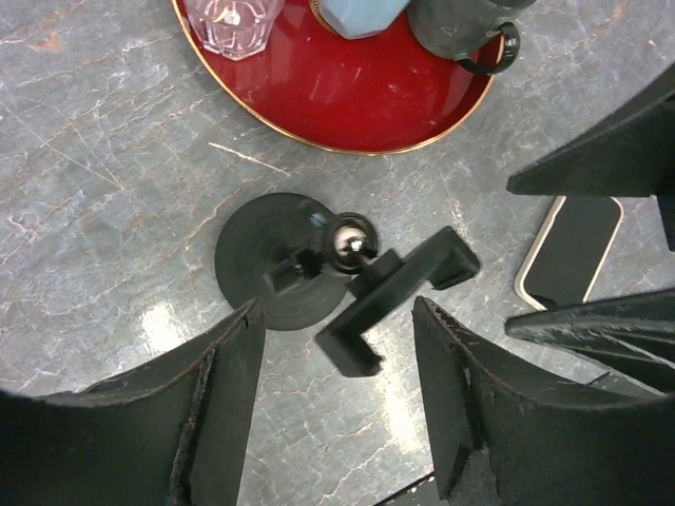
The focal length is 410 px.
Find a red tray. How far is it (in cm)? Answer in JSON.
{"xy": [371, 95], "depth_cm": 37.2}
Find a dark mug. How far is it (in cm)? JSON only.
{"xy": [450, 28], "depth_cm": 34.9}
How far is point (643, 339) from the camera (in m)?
0.157
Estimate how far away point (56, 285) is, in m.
0.296
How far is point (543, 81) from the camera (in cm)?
43.3
